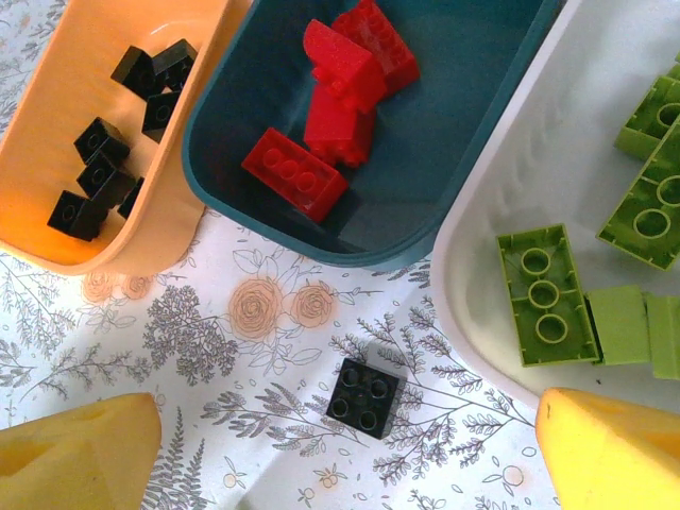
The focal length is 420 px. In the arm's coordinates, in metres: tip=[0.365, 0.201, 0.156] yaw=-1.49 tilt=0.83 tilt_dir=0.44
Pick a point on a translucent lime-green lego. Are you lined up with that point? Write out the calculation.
Translucent lime-green lego: at (539, 270)
Spot straight below the gripper: (442, 400)
Error right in the picture ≈ 0.055 m
Error up in the picture ≈ 0.059 m
Picture right, in the arm's axes = (cos(yaw), sin(yaw)) = (cos(-1.49), sin(-1.49)) = (0.081, -0.997)
Picture up, in the arm's axes = (-sin(yaw), cos(yaw)) = (0.997, 0.081)
Move = error right · picture right + error up · picture up = 0.055 · (0.081, -0.997) + 0.059 · (0.997, 0.081) = (0.063, -0.050) m
New position = tip + move = (0.365, 0.201) + (0.063, -0.050) = (0.428, 0.151) m
Distance to move = √(0.063² + (-0.050)²) = 0.080 m
Lined up (within 0.02 m)? 0.080 ≥ 0.02, so no
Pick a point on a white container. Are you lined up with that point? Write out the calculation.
White container: at (548, 169)
Spot straight below the gripper: (442, 400)
Error right in the picture ≈ 0.070 m
Error up in the picture ≈ 0.118 m
Picture right, in the arm's axes = (cos(yaw), sin(yaw)) = (cos(-1.49), sin(-1.49)) = (0.081, -0.997)
Picture up, in the arm's axes = (-sin(yaw), cos(yaw)) = (0.997, 0.081)
Move = error right · picture right + error up · picture up = 0.070 · (0.081, -0.997) + 0.118 · (0.997, 0.081) = (0.123, -0.060) m
New position = tip + move = (0.365, 0.201) + (0.123, -0.060) = (0.488, 0.141) m
Distance to move = √(0.123² + (-0.060)²) = 0.137 m
Lined up (within 0.02 m)? 0.137 ≥ 0.02, so no
